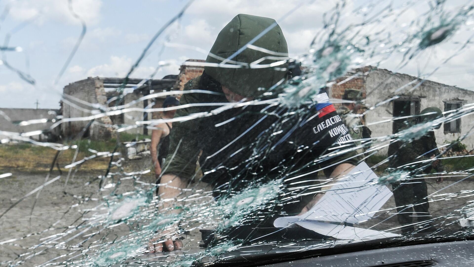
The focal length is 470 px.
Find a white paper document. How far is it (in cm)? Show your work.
Position in the image: (345, 207)
Opposite edges: (275, 226), (388, 188)
Size in pixels = √((388 - 275)² + (226 - 188)²) = 119 px
Physical size ≈ 29.0 cm
Depth = focal length · physical size / size in pixels = 470 · 29.0 / 119 = 114.5 cm
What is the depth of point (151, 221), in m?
1.02
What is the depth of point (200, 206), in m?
1.03
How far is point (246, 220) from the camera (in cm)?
109.6
